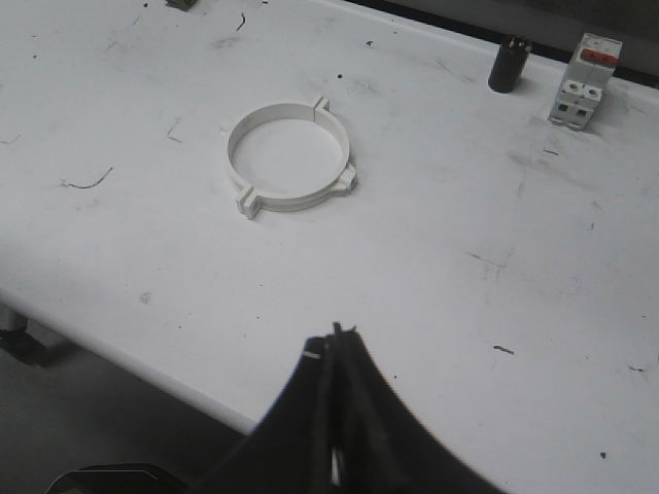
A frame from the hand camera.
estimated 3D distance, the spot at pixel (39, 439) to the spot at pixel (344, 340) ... 114 centimeters
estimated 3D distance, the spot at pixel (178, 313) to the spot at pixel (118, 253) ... 8 centimeters
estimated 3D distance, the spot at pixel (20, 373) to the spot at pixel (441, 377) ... 103 centimeters
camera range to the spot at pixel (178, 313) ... 41 centimeters
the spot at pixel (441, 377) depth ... 38 centimeters
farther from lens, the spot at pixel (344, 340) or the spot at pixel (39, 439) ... the spot at pixel (39, 439)
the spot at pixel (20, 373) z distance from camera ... 108 centimeters
